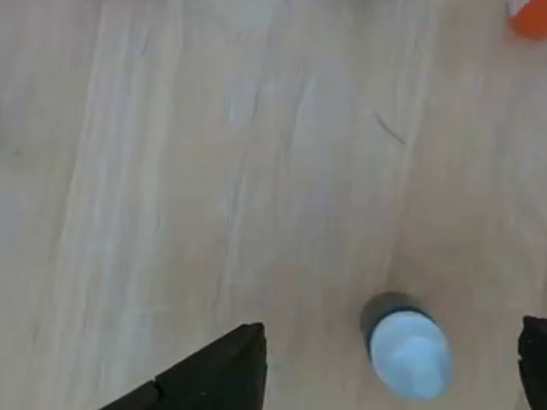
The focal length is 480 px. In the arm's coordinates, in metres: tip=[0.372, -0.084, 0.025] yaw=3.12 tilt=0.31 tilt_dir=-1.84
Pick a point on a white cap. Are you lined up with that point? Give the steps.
White cap: at (408, 351)
Spot straight below the gripper: (389, 332)
Error right in the image ≈ 0.002 m
Error up in the image ≈ -0.003 m
Image right, in the arm's axes = (cos(yaw), sin(yaw)) = (cos(3.12), sin(3.12)) = (-1.000, 0.022)
Image up, in the arm's axes = (-sin(yaw), cos(yaw)) = (-0.022, -1.000)
Move = error right · image right + error up · image up = 0.002 · (-1.000, 0.022) + (-0.003) · (-0.022, -1.000) = (-0.002, 0.003) m
Target = tip + move = (0.372, -0.084) + (-0.002, 0.003) = (0.370, -0.081) m
Length of the move = √((-0.002)² + 0.003²) = 0.004 m
Lined up (within 0.02 m)? 0.004 < 0.02, so yes
